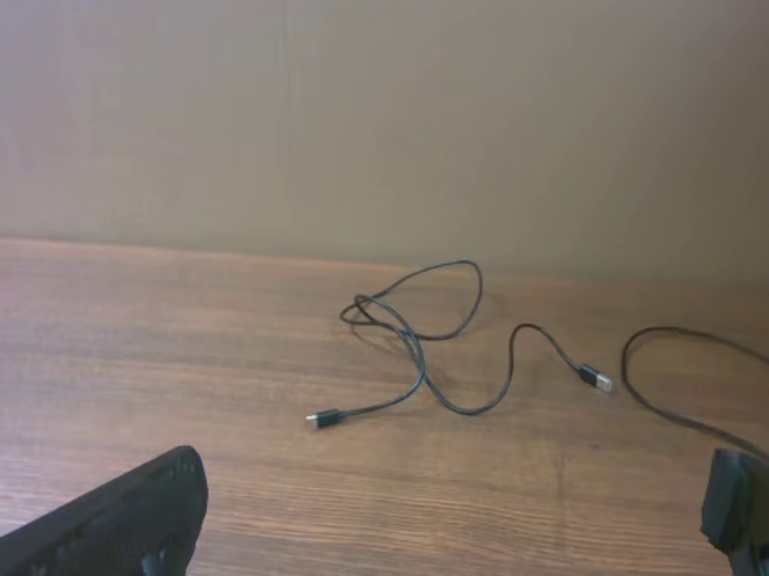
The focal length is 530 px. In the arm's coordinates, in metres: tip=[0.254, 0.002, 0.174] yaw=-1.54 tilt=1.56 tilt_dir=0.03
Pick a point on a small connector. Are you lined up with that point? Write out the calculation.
Small connector: pixel (593, 378)
Going straight down, the gripper lands: below the picture
Gap right in the picture ≈ 0.114 m
Gap up in the picture ≈ 0.290 m
Picture right, in the arm's axes = (cos(yaw), sin(yaw)) = (cos(-1.54), sin(-1.54)) = (0.031, -1.000)
Picture up, in the arm's axes = (-sin(yaw), cos(yaw)) = (1.000, 0.031)
Move = gap right × picture right + gap up × picture up = 0.114 × (0.031, -1.000) + 0.290 × (1.000, 0.031) = (0.294, -0.105) m
Goal = tip + move = (0.254, 0.002) + (0.294, -0.105) = (0.548, -0.103) m
Distance to move = √(0.294² + (-0.105)²) = 0.312 m
Lined up (within 0.02 m)? 0.312 ≥ 0.02, so no
